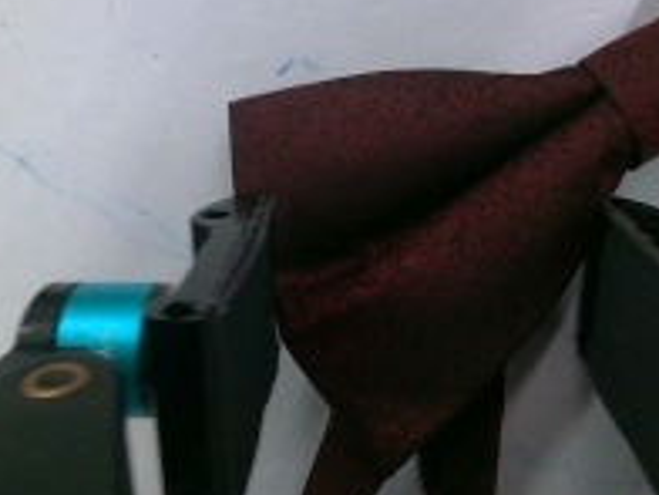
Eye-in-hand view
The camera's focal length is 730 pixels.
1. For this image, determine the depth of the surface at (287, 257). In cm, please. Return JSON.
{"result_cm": 9.8}
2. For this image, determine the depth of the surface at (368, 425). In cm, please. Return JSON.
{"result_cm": 8.9}
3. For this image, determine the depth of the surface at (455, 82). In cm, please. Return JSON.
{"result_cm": 8.9}
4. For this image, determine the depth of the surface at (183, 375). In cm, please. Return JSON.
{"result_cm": 7.0}
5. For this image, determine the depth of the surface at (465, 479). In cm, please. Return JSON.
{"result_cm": 11.0}
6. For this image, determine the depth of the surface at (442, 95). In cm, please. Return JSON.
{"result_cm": 8.9}
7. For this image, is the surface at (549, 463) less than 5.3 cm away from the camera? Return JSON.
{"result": false}
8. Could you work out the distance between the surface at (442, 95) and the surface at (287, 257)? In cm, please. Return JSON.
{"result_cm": 2.9}
